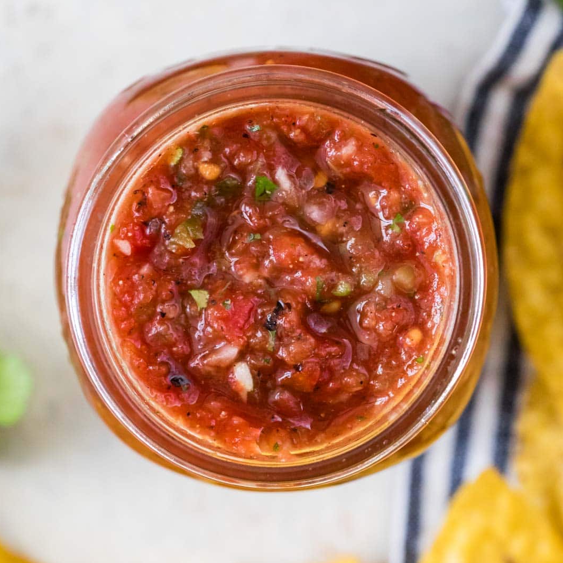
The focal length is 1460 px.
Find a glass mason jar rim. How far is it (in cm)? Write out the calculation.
Location: (92, 275)
Edges: (225, 480), (317, 54)
Size in pixels = √((317 - 225)² + (480 - 54)²) = 436 px
Physical size ≈ 7.9 cm
Depth = focal length × physical size / size in pixels = 1460 × 7.9 / 436 = 26.5 cm
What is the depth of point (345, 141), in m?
0.259
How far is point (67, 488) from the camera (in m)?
0.330
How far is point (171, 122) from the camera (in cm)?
26.4
